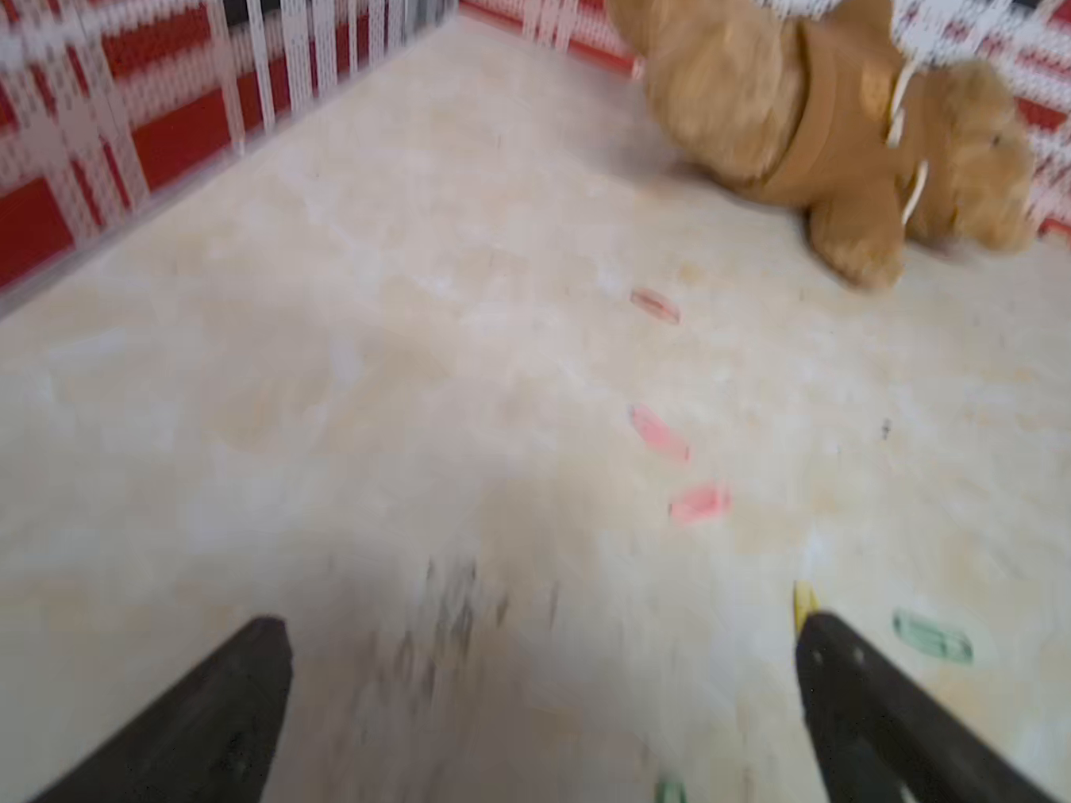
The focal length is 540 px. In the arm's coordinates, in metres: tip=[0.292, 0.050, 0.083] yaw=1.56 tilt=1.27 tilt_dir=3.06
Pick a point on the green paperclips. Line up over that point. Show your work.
Green paperclips: pixel (932, 635)
Going straight down, the gripper lands at: (480, 740)
Offset right in the image: about 0.165 m
Offset up in the image: about 0.035 m
Image right, in the arm's axes = (cos(yaw), sin(yaw)) = (cos(1.56), sin(1.56)) = (0.011, 1.000)
Image up, in the arm's axes = (-sin(yaw), cos(yaw)) = (-1.000, 0.011)
Move = offset right * image right + offset up * image up = 0.165 * (0.011, 1.000) + 0.035 * (-1.000, 0.011) = (-0.033, 0.165) m
Goal = tip + move = (0.292, 0.050) + (-0.033, 0.165) = (0.259, 0.215) m
Length of the move = sqrt((-0.033)^2 + 0.165^2) = 0.168 m
Lined up to begin with (within 0.02 m)? 0.168 >= 0.02, so no
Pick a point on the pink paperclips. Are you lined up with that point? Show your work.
Pink paperclips: pixel (656, 434)
Going straight down, the gripper lands at: (480, 740)
Offset right in the image: about 0.068 m
Offset up in the image: about 0.104 m
Image right, in the arm's axes = (cos(yaw), sin(yaw)) = (cos(1.56), sin(1.56)) = (0.011, 1.000)
Image up, in the arm's axes = (-sin(yaw), cos(yaw)) = (-1.000, 0.011)
Move = offset right * image right + offset up * image up = 0.068 * (0.011, 1.000) + 0.104 * (-1.000, 0.011) = (-0.103, 0.069) m
Goal = tip + move = (0.292, 0.050) + (-0.103, 0.069) = (0.189, 0.119) m
Length of the move = sqrt((-0.103)^2 + 0.069^2) = 0.124 m
Lined up (within 0.02 m)? 0.124 >= 0.02, so no
